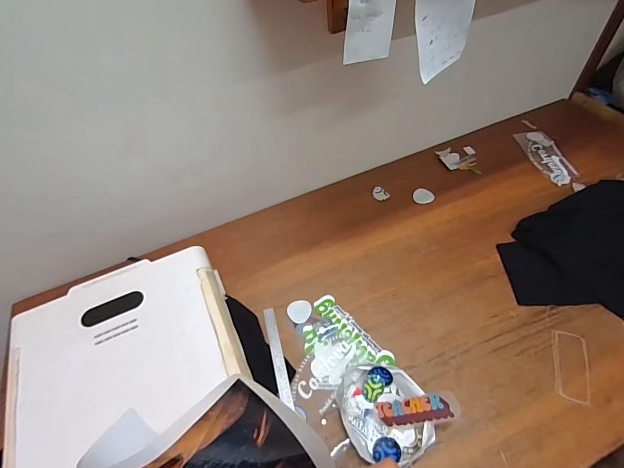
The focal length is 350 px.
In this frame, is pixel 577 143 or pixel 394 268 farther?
pixel 577 143

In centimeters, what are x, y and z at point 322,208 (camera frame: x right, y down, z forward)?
(3.4, -8.0, 109.8)

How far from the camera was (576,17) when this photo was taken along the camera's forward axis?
121.1cm

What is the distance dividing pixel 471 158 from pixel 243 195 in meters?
0.771

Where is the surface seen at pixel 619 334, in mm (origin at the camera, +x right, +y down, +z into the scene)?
(698, 227, 797)

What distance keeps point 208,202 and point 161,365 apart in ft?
1.792

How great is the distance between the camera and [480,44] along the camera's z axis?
1.354 metres

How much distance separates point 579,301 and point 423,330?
15.64 inches

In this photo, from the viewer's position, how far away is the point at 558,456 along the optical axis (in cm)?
66.6

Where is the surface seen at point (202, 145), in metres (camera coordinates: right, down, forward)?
(-0.305, -0.247, 0.972)

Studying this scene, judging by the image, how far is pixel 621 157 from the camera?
3.834 ft

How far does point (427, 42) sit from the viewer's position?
56.1cm

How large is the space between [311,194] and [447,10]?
26.98 inches

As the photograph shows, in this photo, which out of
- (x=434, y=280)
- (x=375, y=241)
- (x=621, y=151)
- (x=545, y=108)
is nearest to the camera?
(x=434, y=280)

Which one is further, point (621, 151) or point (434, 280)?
point (621, 151)

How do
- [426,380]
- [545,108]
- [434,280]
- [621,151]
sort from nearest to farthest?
1. [426,380]
2. [434,280]
3. [621,151]
4. [545,108]

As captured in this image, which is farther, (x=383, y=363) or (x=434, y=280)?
(x=434, y=280)

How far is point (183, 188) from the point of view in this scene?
996 millimetres

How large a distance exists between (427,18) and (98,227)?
0.901 meters

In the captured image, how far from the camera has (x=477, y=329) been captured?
0.819 meters

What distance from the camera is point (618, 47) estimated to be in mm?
1243

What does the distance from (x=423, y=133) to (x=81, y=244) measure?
1.381 metres

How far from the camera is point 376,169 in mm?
1212
